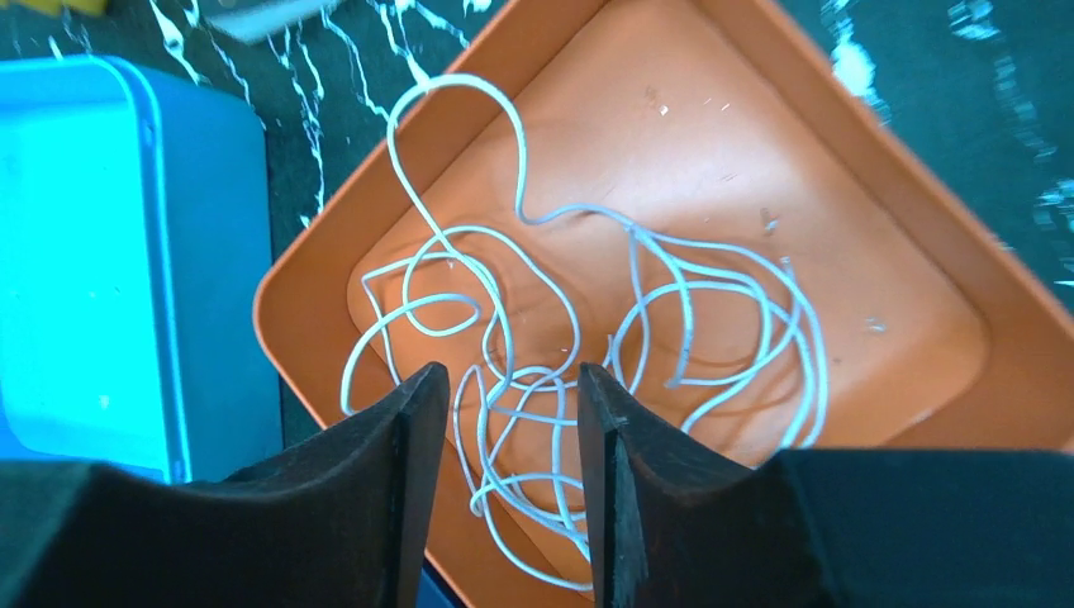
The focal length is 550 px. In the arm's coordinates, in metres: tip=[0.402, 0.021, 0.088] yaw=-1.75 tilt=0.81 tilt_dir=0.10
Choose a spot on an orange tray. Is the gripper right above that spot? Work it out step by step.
Orange tray: pixel (699, 129)
Spot straight below the gripper: (565, 337)
Offset right in the picture ≈ 0.049 m
Offset up in the picture ≈ 0.077 m
Picture right, in the arm's axes = (cos(yaw), sin(yaw)) = (cos(-1.75), sin(-1.75)) = (-0.178, -0.984)
Picture up, in the arm's axes = (-sin(yaw), cos(yaw)) = (0.984, -0.178)
Move = offset right * picture right + offset up * picture up = 0.049 * (-0.178, -0.984) + 0.077 * (0.984, -0.178) = (0.067, -0.062) m
Target = tip + move = (0.402, 0.021) + (0.067, -0.062) = (0.469, -0.041) m
Length of the move = sqrt(0.067^2 + (-0.062)^2) = 0.091 m
Lined up (within 0.02 m)? 0.091 >= 0.02, so no
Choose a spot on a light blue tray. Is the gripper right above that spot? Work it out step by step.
Light blue tray: pixel (139, 389)
Spot straight below the gripper: (565, 337)
Offset right in the picture ≈ -0.223 m
Offset up in the picture ≈ -0.035 m
Picture right, in the arm's axes = (cos(yaw), sin(yaw)) = (cos(-1.75), sin(-1.75)) = (-0.178, -0.984)
Picture up, in the arm's axes = (-sin(yaw), cos(yaw)) = (0.984, -0.178)
Move = offset right * picture right + offset up * picture up = -0.223 * (-0.178, -0.984) + (-0.035) * (0.984, -0.178) = (0.005, 0.226) m
Target = tip + move = (0.402, 0.021) + (0.005, 0.226) = (0.407, 0.247) m
Length of the move = sqrt(0.005^2 + 0.226^2) = 0.226 m
Lined up (within 0.02 m)? 0.226 >= 0.02, so no
